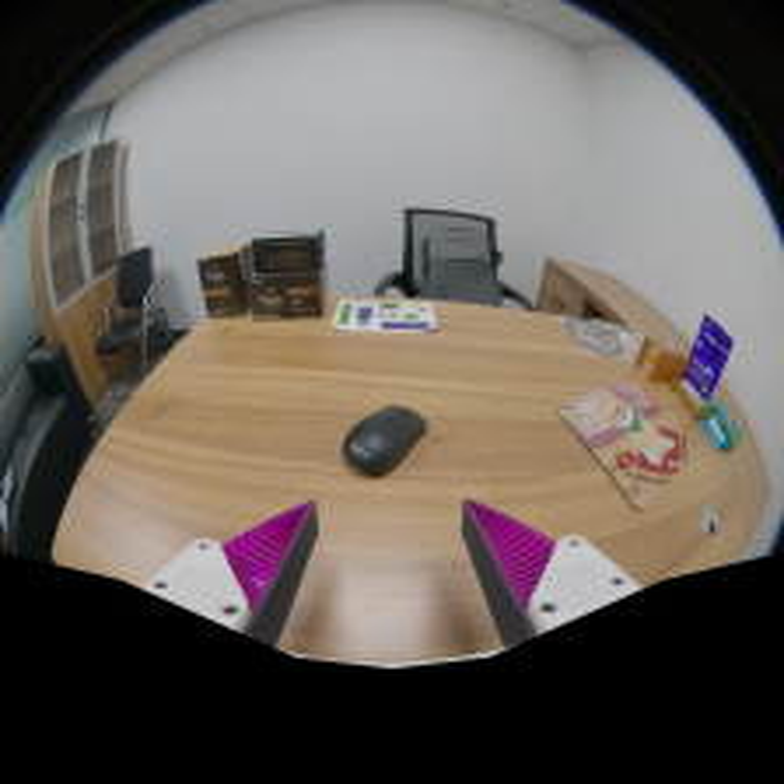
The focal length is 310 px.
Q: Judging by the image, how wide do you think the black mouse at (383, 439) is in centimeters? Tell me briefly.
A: I'd put it at 5.6 centimeters.
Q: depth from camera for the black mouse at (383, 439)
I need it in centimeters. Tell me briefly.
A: 31.2 centimeters from the camera.
